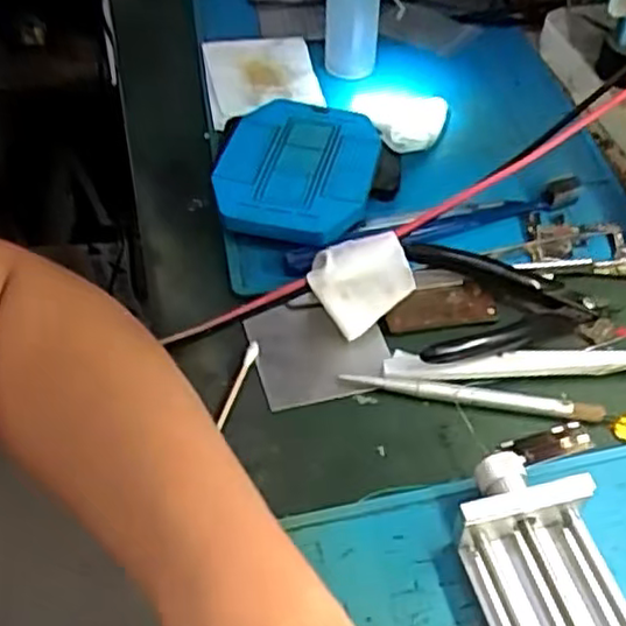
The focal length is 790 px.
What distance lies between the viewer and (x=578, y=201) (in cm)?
47.9

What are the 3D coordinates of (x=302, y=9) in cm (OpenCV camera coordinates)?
(-0.7, -23.2, 63.8)

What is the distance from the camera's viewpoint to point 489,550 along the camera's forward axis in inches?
12.21

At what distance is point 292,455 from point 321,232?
0.433ft

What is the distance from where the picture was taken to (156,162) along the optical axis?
524 millimetres

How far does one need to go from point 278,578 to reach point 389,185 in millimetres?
276

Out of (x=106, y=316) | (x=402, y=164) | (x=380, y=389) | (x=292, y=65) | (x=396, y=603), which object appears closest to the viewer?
(x=396, y=603)

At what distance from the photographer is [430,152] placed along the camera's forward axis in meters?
0.506

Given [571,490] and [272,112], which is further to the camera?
[272,112]

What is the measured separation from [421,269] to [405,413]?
3.48 inches

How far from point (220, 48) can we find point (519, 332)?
0.327m

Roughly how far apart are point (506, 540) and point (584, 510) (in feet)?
0.137

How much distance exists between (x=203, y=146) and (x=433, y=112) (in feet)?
0.502

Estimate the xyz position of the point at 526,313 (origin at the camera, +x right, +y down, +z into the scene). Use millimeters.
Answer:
(113, 0, 413)

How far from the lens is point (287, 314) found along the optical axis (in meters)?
0.423

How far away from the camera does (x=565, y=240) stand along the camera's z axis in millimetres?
449

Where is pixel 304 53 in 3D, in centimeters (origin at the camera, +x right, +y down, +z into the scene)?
(-0.5, -18.4, 58.7)

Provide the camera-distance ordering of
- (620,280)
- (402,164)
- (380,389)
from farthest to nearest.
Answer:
(402,164) → (620,280) → (380,389)

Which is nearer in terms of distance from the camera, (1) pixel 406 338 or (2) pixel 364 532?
(2) pixel 364 532

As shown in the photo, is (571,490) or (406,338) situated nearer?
(571,490)

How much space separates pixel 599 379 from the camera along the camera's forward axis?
38.5 cm

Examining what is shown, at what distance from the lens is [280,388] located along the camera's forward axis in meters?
0.384

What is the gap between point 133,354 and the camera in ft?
1.064
